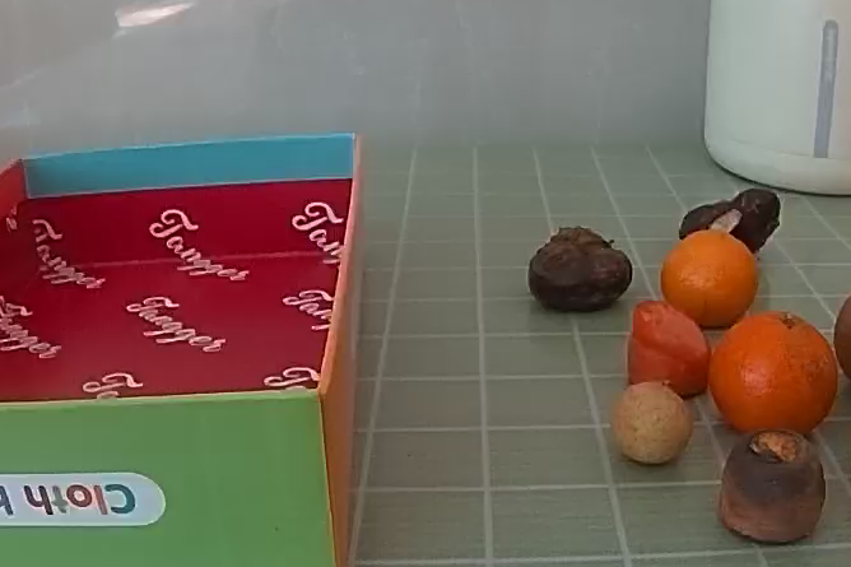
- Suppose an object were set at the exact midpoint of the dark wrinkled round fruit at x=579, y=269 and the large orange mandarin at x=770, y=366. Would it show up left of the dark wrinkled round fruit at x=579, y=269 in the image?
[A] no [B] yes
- [A]
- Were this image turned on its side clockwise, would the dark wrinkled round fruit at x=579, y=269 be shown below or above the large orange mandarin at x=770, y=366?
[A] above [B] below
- [A]
